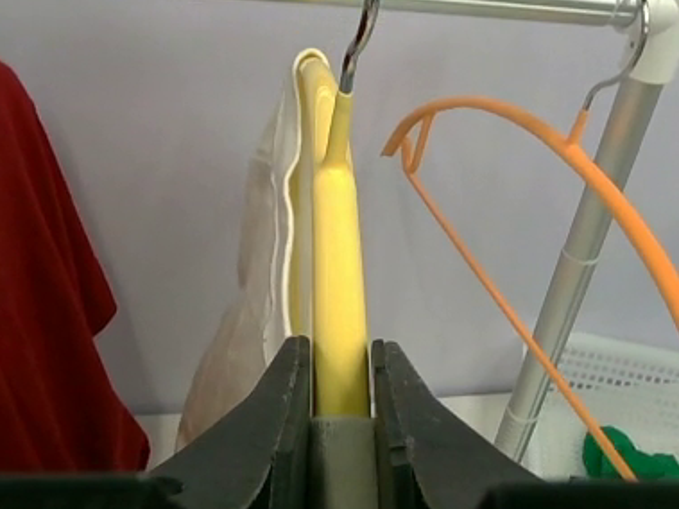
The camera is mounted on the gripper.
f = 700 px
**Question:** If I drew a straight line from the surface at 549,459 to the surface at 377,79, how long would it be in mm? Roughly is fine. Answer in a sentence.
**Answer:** That's roughly 473 millimeters.

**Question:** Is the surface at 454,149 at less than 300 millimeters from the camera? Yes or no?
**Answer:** no

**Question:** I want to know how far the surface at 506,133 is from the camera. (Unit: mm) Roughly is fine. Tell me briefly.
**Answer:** 617 millimeters, roughly.

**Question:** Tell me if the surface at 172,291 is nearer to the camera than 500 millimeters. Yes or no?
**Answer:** no

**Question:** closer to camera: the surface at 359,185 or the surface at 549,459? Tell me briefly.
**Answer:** The surface at 359,185.

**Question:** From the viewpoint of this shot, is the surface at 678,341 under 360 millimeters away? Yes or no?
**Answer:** no

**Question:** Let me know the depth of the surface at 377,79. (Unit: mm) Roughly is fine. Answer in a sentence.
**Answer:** The depth is 563 millimeters.

